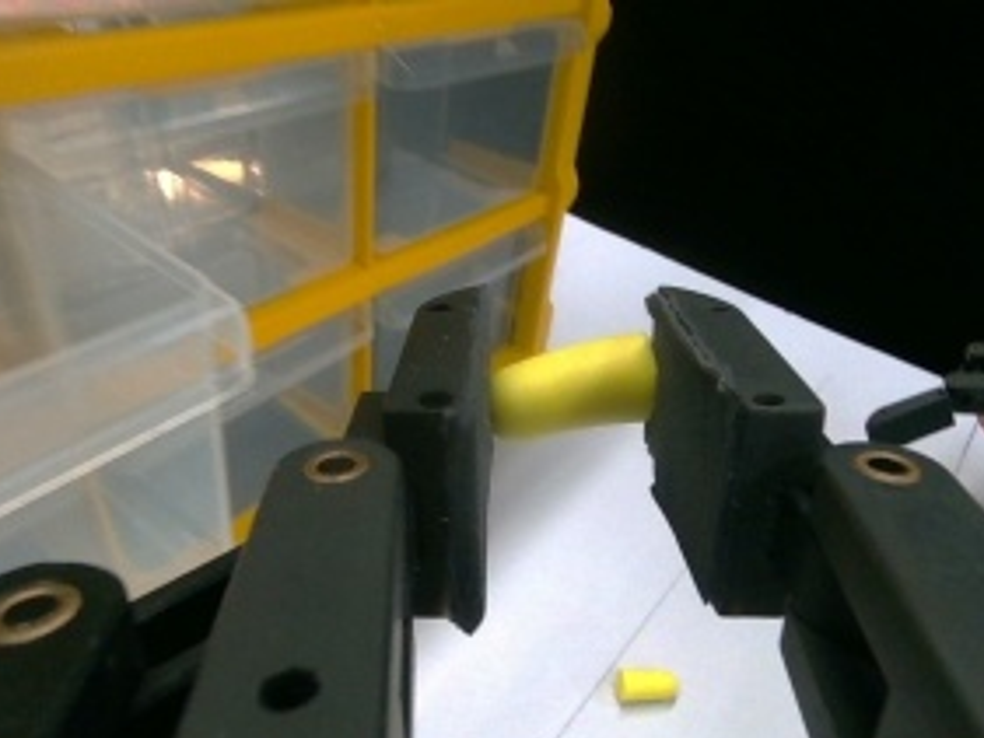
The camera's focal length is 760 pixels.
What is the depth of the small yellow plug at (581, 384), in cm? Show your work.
Actual span ≈ 2.2 cm
Opposite edges: (494, 397), (653, 374)
Apparent span = sqrt((653 - 494)^2 + (397 - 374)^2) = 161 px
Depth = focal length * actual span / apparent span = 760 * 2.2 / 161 = 10.4 cm
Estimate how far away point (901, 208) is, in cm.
95.0
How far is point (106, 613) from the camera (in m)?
0.061
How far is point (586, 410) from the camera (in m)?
0.100
